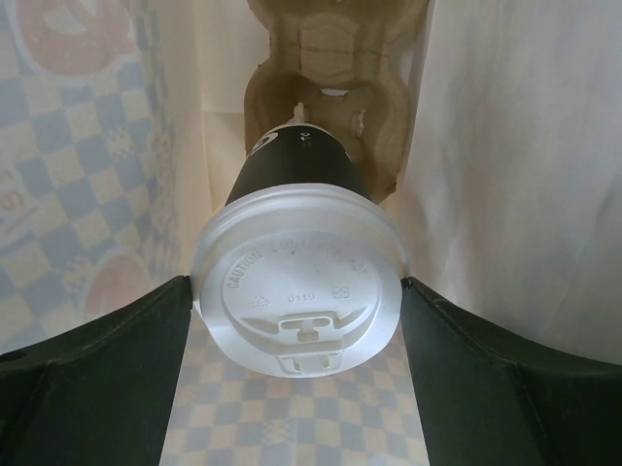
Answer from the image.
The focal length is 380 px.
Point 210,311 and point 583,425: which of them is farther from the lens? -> Point 210,311
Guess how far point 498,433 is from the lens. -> About 0.072m
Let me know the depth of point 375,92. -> About 0.230m
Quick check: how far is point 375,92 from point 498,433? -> About 0.202m
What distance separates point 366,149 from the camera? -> About 0.253m
